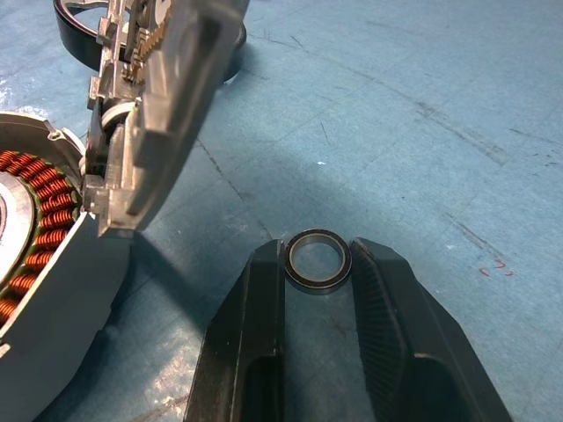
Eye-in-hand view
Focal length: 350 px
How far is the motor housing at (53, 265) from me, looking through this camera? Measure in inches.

The camera is 2.7 in from the motor housing at (53, 265).

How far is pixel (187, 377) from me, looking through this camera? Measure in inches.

The camera is 3.4 in from pixel (187, 377).

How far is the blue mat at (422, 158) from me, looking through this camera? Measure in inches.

The camera is 5.4 in from the blue mat at (422, 158).

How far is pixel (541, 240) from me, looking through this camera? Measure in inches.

The camera is 4.3 in from pixel (541, 240).

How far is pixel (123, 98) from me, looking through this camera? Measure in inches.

The camera is 3.1 in from pixel (123, 98).

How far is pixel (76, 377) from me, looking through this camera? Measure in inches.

The camera is 3.4 in from pixel (76, 377).

